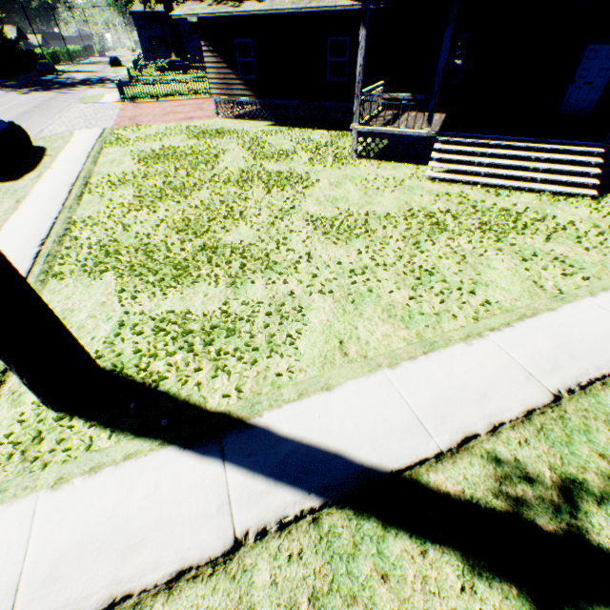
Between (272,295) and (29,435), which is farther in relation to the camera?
(272,295)

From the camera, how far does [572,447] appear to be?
3.31m

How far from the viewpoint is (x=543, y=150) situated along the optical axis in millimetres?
9211

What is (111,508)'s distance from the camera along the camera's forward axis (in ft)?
9.71

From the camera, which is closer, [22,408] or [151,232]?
[22,408]

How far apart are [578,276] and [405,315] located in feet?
12.0

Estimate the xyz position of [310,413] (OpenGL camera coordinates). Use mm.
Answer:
(63, -1305, -3680)

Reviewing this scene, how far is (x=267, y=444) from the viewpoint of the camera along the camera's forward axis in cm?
340

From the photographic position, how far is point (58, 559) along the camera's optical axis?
2670 millimetres

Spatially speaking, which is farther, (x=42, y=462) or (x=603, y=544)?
(x=42, y=462)

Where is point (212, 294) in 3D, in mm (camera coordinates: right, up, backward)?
(-1707, 201, -5602)

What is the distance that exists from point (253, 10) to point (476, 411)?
17.6 meters

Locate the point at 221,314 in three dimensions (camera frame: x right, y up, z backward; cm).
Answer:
(-141, -15, -515)

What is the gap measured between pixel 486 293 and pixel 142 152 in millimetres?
13791

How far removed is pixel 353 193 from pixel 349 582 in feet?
28.6

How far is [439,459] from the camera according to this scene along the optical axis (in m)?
3.24

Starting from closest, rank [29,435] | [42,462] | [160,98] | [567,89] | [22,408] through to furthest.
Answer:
[42,462] < [29,435] < [22,408] < [567,89] < [160,98]

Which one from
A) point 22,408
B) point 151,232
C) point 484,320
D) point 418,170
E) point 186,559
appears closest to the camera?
point 186,559

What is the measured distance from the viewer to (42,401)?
3.81 metres

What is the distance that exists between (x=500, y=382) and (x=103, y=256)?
24.9 feet

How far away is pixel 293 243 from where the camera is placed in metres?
6.94

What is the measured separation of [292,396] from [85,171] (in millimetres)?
11891

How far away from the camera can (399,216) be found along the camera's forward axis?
306 inches
